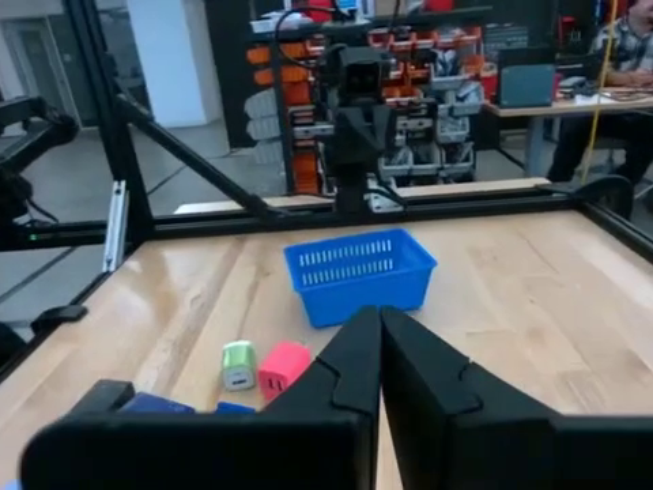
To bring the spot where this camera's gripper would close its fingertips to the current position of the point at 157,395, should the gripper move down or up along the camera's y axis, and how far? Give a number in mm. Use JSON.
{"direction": "down", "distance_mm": 118}

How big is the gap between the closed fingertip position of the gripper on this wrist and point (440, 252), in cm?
51.9

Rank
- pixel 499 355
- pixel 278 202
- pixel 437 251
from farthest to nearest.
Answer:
pixel 278 202
pixel 437 251
pixel 499 355

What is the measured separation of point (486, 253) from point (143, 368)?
1.438ft

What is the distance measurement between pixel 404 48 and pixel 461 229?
163.6cm

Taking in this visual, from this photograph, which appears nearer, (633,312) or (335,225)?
(633,312)

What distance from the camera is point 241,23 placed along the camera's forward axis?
3.37 metres

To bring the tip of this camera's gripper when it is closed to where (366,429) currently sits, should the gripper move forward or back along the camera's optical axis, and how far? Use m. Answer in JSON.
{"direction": "back", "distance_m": 0.070}

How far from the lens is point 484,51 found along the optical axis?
203.1cm

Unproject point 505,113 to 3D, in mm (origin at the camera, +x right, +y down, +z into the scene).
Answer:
(812, -596, 1986)

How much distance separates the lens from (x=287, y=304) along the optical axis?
0.52m

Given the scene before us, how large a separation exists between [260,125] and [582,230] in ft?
7.51

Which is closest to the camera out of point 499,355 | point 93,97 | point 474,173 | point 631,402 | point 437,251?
point 631,402

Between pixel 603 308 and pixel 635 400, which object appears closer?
pixel 635 400

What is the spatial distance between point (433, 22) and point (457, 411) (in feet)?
7.39

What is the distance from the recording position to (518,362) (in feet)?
1.29

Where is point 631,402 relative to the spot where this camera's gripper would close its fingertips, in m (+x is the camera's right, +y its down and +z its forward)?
(0.227, 0.104, 0.230)

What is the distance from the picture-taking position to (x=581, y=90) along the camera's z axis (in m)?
2.16

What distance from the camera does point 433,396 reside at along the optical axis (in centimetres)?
6.3

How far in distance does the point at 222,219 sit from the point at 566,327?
55.6 centimetres

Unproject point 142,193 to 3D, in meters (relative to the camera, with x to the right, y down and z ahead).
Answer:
(-0.305, -0.084, 0.734)

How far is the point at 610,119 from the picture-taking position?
90.02 inches

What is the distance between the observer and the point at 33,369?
458mm

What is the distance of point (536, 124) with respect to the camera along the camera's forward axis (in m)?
2.28

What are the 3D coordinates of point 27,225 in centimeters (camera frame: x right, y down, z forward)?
(-53.6, -3.5, 79.5)

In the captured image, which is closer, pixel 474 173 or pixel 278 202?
pixel 278 202

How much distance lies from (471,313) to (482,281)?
0.07 metres
